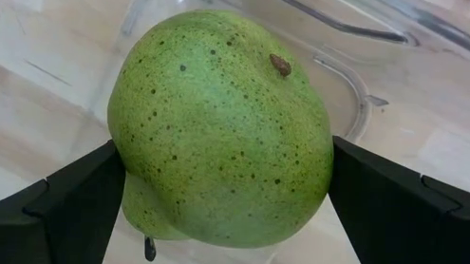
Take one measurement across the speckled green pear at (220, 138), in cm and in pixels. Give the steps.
Physical size ≈ 6.9 cm
Opposite edges: (198, 11), (240, 247)
Size in the image = √((240 - 198)² + (247 - 11)²) = 240 px
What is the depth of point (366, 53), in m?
0.158
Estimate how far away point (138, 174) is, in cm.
8.9
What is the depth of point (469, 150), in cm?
15.5
